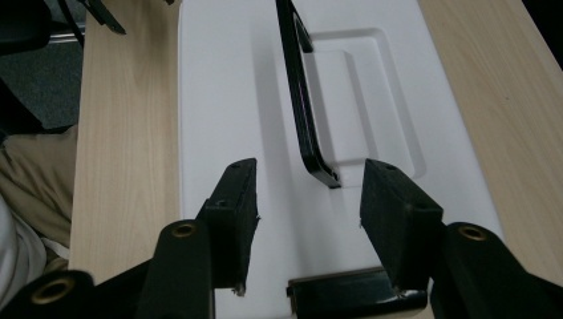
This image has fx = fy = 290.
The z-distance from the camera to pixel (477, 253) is 0.062 m.
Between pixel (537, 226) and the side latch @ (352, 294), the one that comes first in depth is the side latch @ (352, 294).
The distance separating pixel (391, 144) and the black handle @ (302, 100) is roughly 0.075 m.
